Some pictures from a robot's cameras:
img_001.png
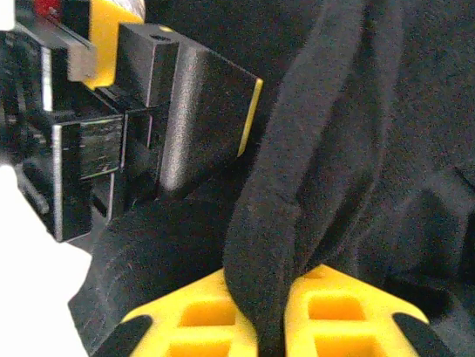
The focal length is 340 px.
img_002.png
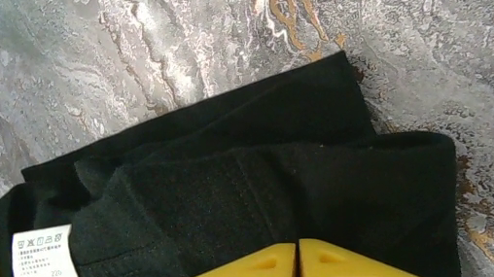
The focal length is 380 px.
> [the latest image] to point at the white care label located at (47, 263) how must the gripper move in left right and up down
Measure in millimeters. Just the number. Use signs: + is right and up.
-87, -31
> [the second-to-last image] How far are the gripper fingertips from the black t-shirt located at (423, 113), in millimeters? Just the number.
60
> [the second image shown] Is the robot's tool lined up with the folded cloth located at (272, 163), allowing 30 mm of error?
yes
